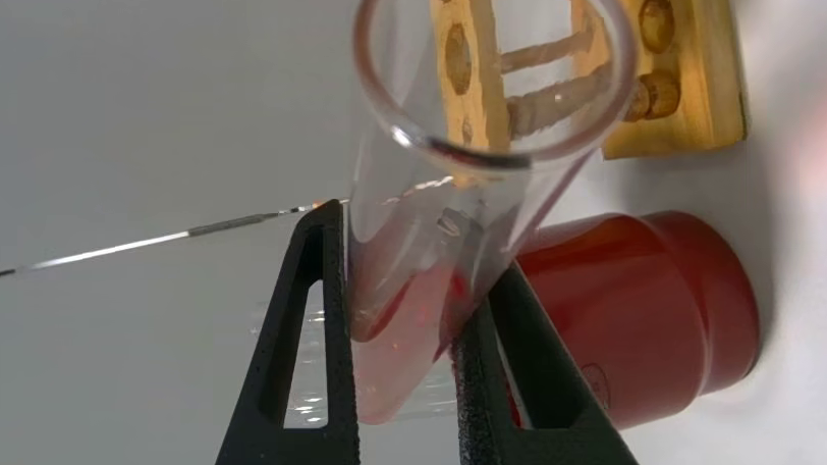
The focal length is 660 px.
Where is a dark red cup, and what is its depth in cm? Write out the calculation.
Location: (640, 282)
Endpoints: (603, 216), (702, 393)
Size in pixels = √((702 - 603)² + (393 - 216)²) = 203 px
Physical size ≈ 7.0 cm
Distance = focal length · physical size / size in pixels = 660 · 7.0 / 203 = 22.8 cm
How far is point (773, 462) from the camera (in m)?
0.23
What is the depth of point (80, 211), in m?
0.40
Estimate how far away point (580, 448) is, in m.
0.08
